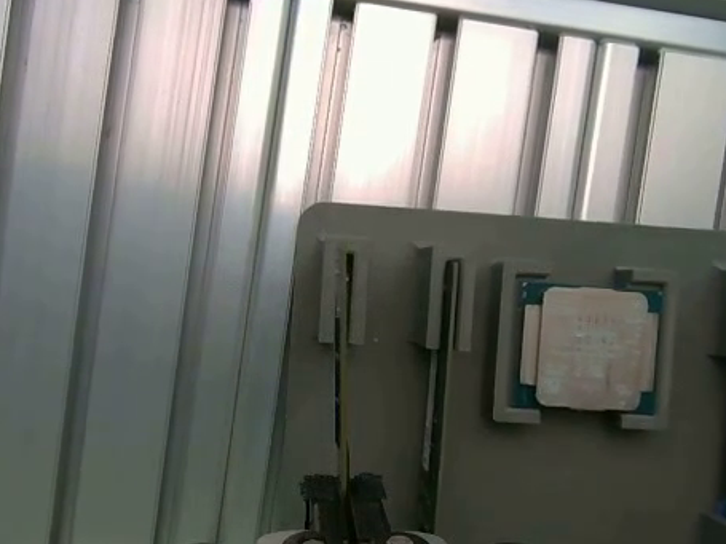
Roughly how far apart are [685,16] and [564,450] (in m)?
0.18

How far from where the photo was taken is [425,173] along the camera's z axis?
246 mm

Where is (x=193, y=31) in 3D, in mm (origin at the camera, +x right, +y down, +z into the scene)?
(-64, -91, 237)

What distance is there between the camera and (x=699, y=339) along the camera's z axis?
247 mm

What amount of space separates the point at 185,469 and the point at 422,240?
0.409ft

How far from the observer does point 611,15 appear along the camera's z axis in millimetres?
255

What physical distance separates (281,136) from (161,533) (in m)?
0.16

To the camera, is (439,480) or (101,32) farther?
(101,32)

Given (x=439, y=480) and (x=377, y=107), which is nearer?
(x=439, y=480)

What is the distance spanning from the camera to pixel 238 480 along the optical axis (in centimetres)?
23.4

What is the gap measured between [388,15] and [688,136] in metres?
0.13

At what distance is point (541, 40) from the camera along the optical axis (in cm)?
25.5

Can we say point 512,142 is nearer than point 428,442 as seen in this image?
No

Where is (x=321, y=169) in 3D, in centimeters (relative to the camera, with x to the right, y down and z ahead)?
(-1.6, -3.9, 24.2)

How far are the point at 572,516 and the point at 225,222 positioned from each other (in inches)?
6.76

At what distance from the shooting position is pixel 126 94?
0.771ft

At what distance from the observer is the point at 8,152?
229mm

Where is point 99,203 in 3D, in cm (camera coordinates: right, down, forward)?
(-10.0, -2.6, 23.3)

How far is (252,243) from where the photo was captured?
238 mm

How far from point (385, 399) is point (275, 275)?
2.45 inches

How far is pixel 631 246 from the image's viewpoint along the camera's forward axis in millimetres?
245
